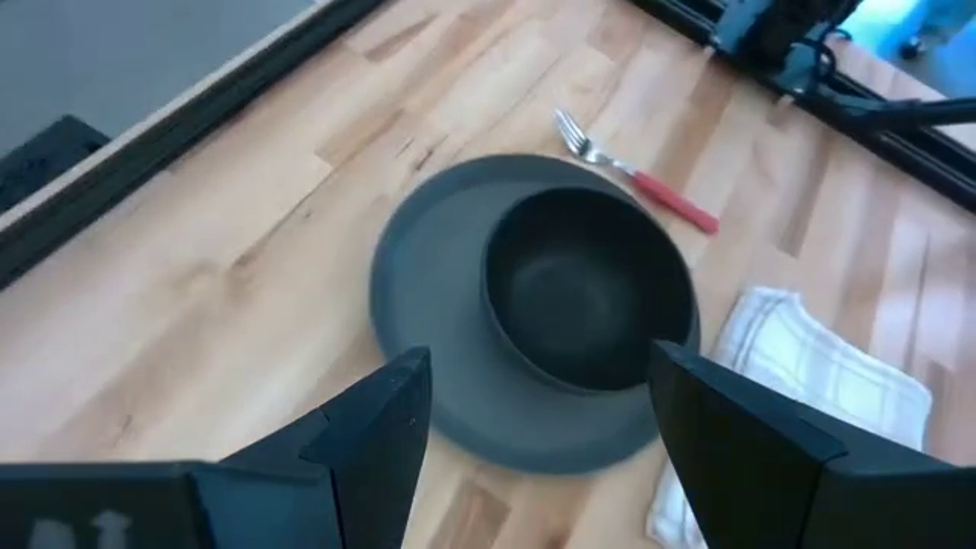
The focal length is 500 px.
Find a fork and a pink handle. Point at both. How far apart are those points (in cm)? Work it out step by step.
Fork: at (581, 145), depth ≈ 48.1 cm
Pink handle: at (651, 188), depth ≈ 47.4 cm
Difference in the image plane ≈ 7.9 cm
Depth difference = 48.1 - 47.4 = 0.7 cm
Distance = √(difference in the image plane² + depth difference²) = √(7.9² + 0.7²) = 7.9 cm
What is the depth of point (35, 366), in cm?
30.8
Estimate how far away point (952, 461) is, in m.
0.427
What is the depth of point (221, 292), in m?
0.352
